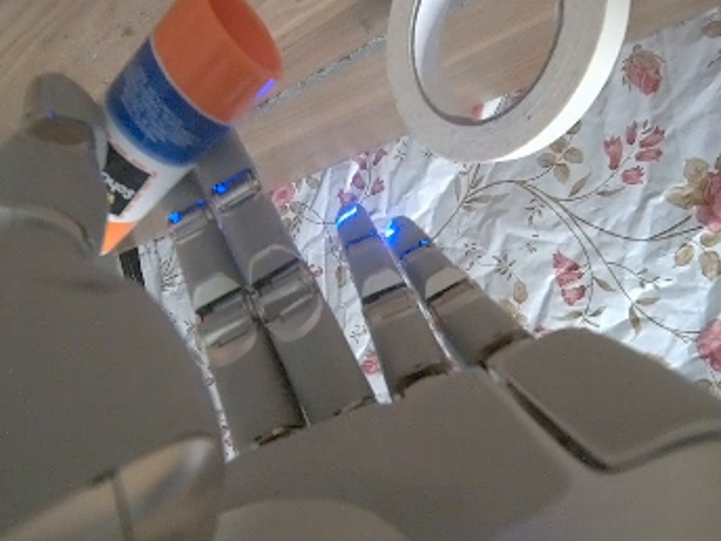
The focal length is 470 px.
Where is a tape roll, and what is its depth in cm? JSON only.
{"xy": [554, 99], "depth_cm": 20.0}
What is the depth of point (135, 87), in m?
0.107
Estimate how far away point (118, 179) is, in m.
0.116
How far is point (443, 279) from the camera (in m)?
0.127
